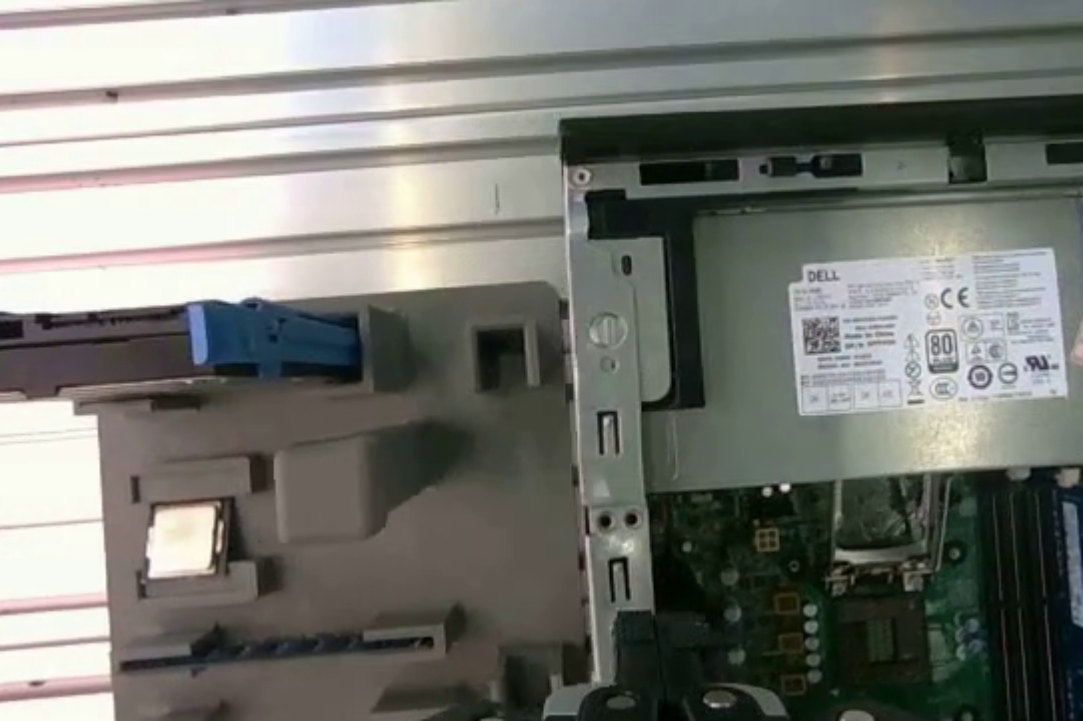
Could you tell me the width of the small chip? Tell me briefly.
Something like 3.7 cm.

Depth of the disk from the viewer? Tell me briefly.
Estimated at 24.6 cm.

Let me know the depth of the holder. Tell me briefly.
23.2 cm from the camera.

